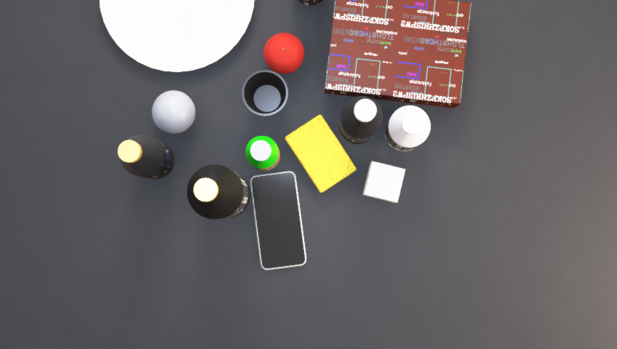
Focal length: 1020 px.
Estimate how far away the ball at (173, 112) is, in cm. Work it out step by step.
Physical size: about 6.5 cm
Edge pixels: (173, 90), (173, 133)
Size in pixels = 133 - 90 = 43 px
Depth = focal length * physical size / size in pixels = 1020 * 6.5 / 43 = 154.2 cm
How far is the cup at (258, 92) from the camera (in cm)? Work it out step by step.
Physical size: about 6.9 cm
Edge pixels: (242, 92), (287, 92)
Size in pixels = 287 - 242 = 45 px
Depth = focal length * physical size / size in pixels = 1020 * 6.9 / 45 = 156.4 cm
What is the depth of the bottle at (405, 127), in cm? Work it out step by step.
Physical size: about 6.0 cm
Edge pixels: (392, 114), (421, 142)
Size in pixels = sqrt((421 - 392)^2 + (142 - 114)^2) = 40 px
Depth = focal length * physical size / size in pixels = 1020 * 6.0 / 40 = 153.0 cm
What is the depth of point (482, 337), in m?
1.585
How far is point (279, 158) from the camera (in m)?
1.571
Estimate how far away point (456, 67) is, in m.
1.542
